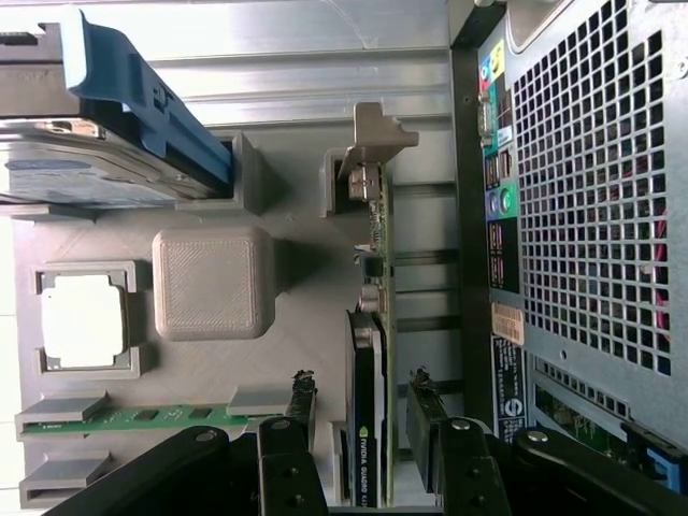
- the grey block est. width: 0.031 m
- the grey block depth value: 0.105 m
- less depth (the silvery metal bracket vs the gpu): The silvery metal bracket
- range the gpu at (369,430) to the grey block at (213,282): 0.103 m
